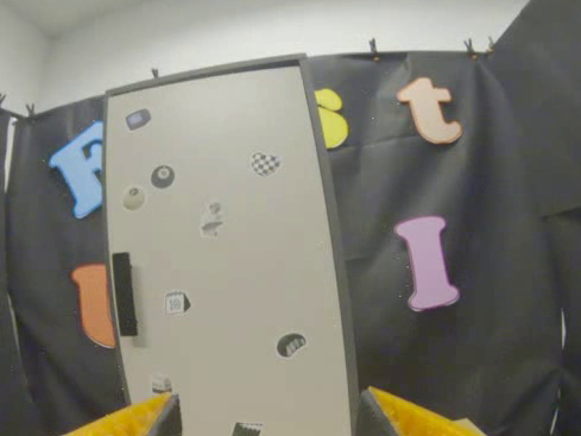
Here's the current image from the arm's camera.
nearer the camera? the black vertical handle at x=125, y=295 or the spot at pixel x=18, y=314
=> That would be the black vertical handle at x=125, y=295.
Which is more close to camera, the spot at pixel x=125, y=289 or the spot at pixel x=29, y=384?
=> The spot at pixel x=125, y=289 is closer to the camera.
Give me the depth of the spot at pixel x=547, y=404.
=> I'd estimate 84.0 centimetres.
Estimate the camera's range to the spot at pixel x=455, y=240.
=> Its depth is about 109.4 centimetres.
